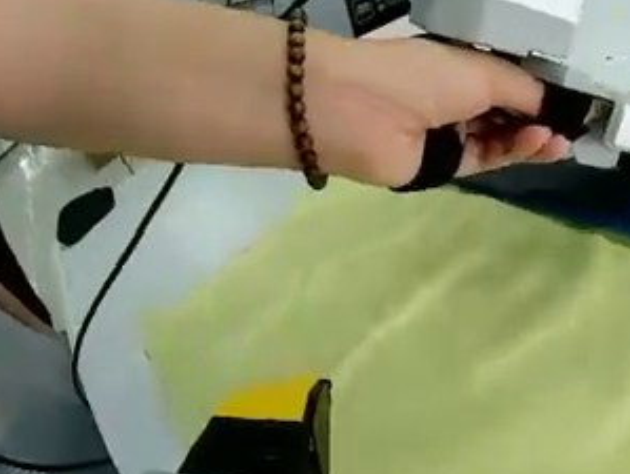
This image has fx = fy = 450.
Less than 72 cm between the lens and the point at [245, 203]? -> yes
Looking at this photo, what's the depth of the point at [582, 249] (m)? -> 0.216 m
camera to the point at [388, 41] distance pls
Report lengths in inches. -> 6.4 in
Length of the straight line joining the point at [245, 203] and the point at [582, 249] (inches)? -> 11.3 in
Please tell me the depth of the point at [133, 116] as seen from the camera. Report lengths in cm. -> 15.3 cm
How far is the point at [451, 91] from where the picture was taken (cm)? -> 16.0 cm
